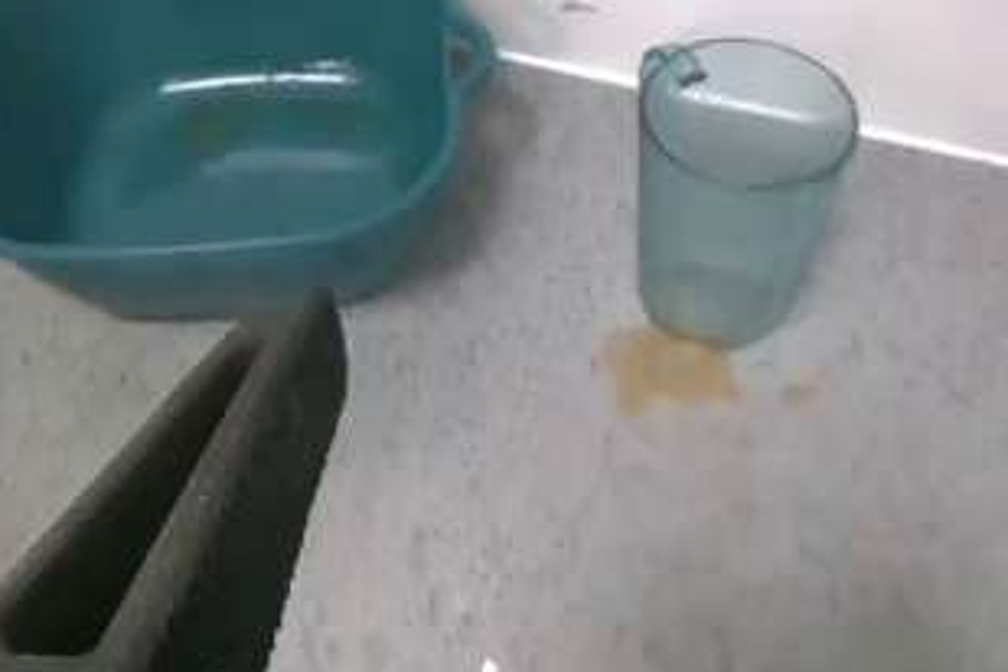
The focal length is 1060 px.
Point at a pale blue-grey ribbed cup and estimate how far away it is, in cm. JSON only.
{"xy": [738, 190], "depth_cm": 38.1}
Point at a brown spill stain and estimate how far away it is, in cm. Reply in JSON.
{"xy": [676, 376], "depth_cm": 46.3}
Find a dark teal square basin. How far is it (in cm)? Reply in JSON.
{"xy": [203, 119], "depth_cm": 52.8}
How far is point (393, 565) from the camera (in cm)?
40.5
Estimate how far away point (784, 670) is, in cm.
39.1
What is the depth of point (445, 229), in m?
0.504
